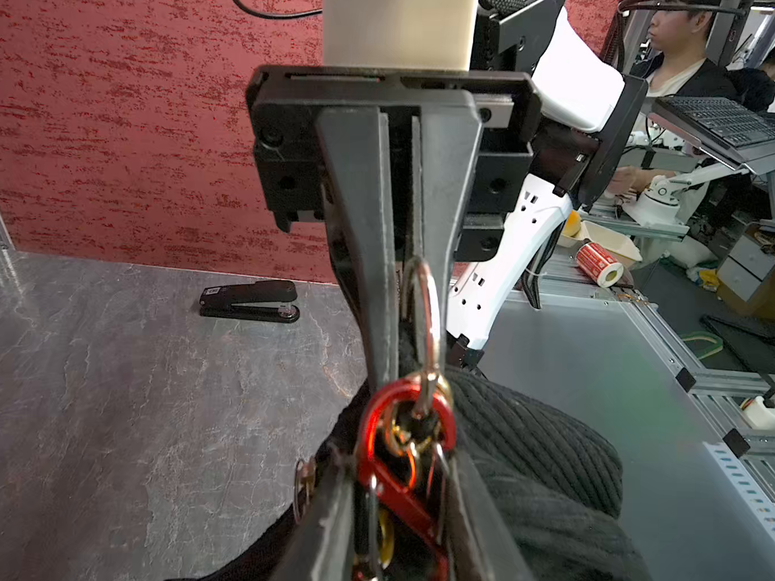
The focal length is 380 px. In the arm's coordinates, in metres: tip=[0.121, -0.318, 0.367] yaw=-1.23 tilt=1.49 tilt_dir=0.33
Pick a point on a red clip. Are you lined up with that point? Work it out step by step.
Red clip: pixel (399, 490)
Where the gripper would land, going straight down: (400, 471)
Error right in the picture ≈ -0.001 m
Error up in the picture ≈ -0.010 m
Picture right, in the arm's axes = (cos(yaw), sin(yaw)) = (cos(-1.23), sin(-1.23)) = (0.334, -0.942)
Picture up, in the arm's axes = (-sin(yaw), cos(yaw)) = (0.942, 0.334)
Move = error right × picture right + error up × picture up = -0.001 × (0.334, -0.942) + (-0.010) × (0.942, 0.334) = (-0.010, -0.002) m
Target = tip + move = (0.121, -0.318) + (-0.010, -0.002) = (0.111, -0.320) m
Length of the move = √((-0.010)² + (-0.002)²) = 0.010 m
Lined up (within 0.02 m)? 0.010 < 0.02, so yes
